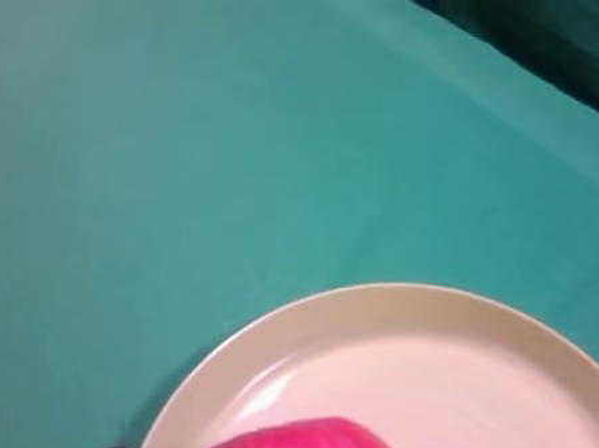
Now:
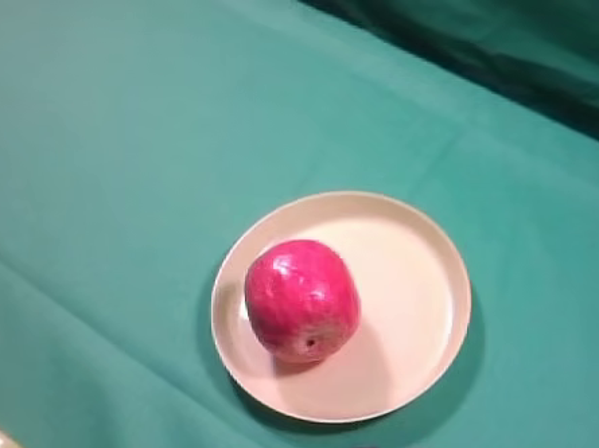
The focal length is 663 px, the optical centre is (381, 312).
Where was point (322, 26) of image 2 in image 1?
[416, 25]
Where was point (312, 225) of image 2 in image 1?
[361, 338]
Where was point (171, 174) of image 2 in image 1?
[116, 198]
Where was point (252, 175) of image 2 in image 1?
[263, 227]
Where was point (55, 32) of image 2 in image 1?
out of view
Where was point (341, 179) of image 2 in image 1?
[423, 263]
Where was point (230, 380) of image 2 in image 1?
out of view
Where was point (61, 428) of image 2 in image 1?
out of view
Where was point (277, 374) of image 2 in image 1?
out of view
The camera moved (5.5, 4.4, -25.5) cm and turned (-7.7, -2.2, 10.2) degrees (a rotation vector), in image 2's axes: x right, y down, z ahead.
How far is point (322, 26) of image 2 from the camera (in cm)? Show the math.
Same point in image 1: (416, 25)
Lens distortion: small
With the camera's turn undone = (416, 25) rotated by (7.7, 2.2, -10.2) degrees = (381, -92)
Parallax in y = -92 − 26 = -118 px
Pixels from centre = -92 − 312 = -404 px
Depth = (focal length × move down − pixels from centre × move ahead) ÷ parallax = (663 × 4.4 − (-404) × (-25.5)) ÷ (-118) = (2917.2 − 10302) ÷ (-118) = -7384.8 ÷ (-118) = 62.6 cm
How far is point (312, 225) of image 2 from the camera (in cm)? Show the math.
Same point in image 1: (361, 338)
Lens distortion: small
With the camera's turn undone = (361, 338) rotated by (7.7, 2.2, -10.2) degrees = (383, 250)
Parallax in x = 383 − 312 = 71 px
Pixels from centre = 383 − 381 = 2 px
Depth = (focal length × move right − pixels from centre × move ahead) ÷ parallax = (663 × 5.5 − 2 × (-25.5)) ÷ 71 = (3646.5 − (-51)) ÷ 71 = 3697.5 ÷ 71 = 52.1 cm
